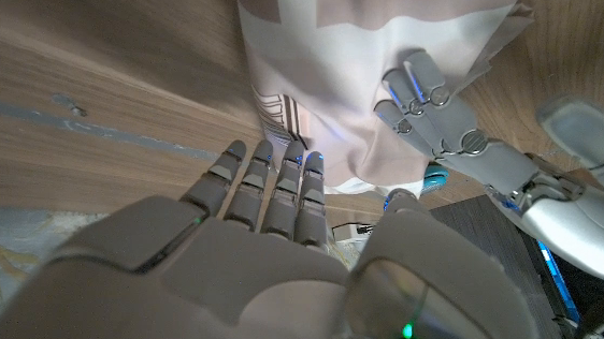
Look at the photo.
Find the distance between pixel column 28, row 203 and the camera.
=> approximately 32.4 cm
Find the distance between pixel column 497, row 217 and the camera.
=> approximately 161.8 cm
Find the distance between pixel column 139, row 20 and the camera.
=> approximately 13.8 cm
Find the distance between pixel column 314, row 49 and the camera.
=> approximately 12.3 cm
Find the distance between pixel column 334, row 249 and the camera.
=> approximately 77.4 cm
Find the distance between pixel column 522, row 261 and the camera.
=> approximately 148.2 cm
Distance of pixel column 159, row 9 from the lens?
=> approximately 13.5 cm
